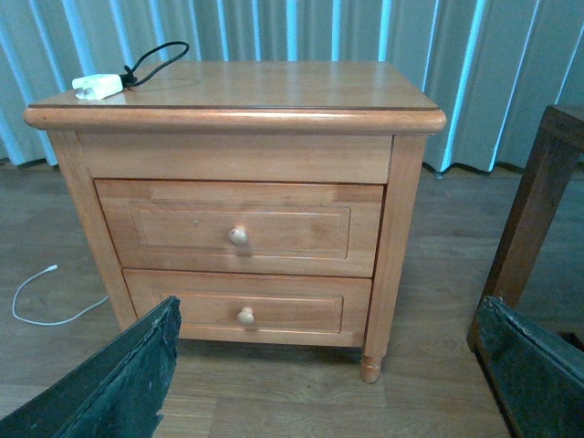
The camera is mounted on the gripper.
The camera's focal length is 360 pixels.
1. Camera view: the wooden nightstand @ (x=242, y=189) left or right of the gripper?
Compared with the jaws, the wooden nightstand is off to the left.
2. How far forward of the tool tip is the wooden nightstand, along the tool axis, in inches?
Along the tool axis, the wooden nightstand sits beyond the tool tip by 13.6 inches.
